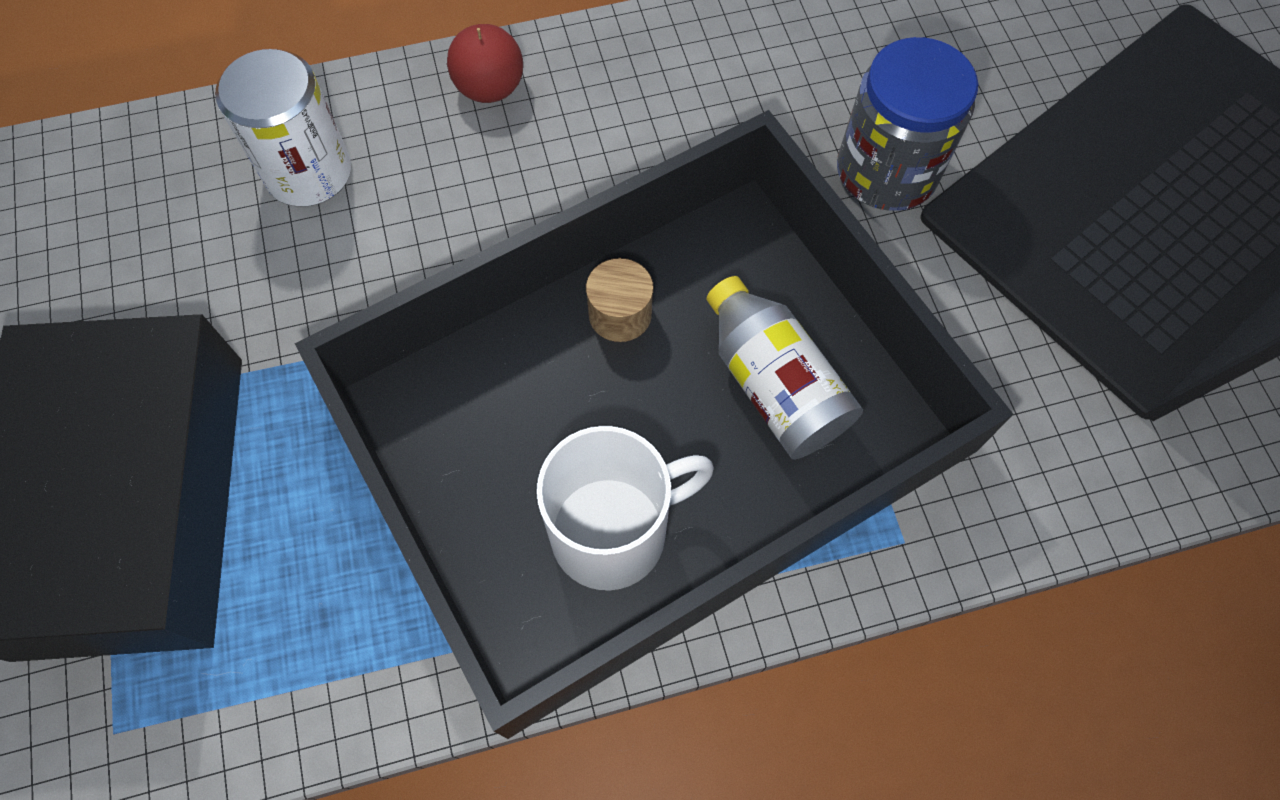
Depth estimate for the laptop located at (1141, 216), please.
79.6 centimetres

Let me know the depth of the point at (24, 798).
63.0 centimetres

Can you tell how far the bottle located at (781, 370) is from the camera?
68.3 centimetres

How far into the scene is the cylinder located at (619, 299), counting from the camera?
72.5 centimetres

For my depth test, please say which of the box located at (113, 485) and the point at (539, 76) is the farther object.
The point at (539, 76)

Which of the point at (690, 797) and the point at (82, 311) is at the front, depth-wise?
The point at (82, 311)

Tell me the distance from the viewpoint to the point at (410, 1).
182.4 centimetres

does the point at (529, 743) sit further than 60 centimetres away from the lens
Yes

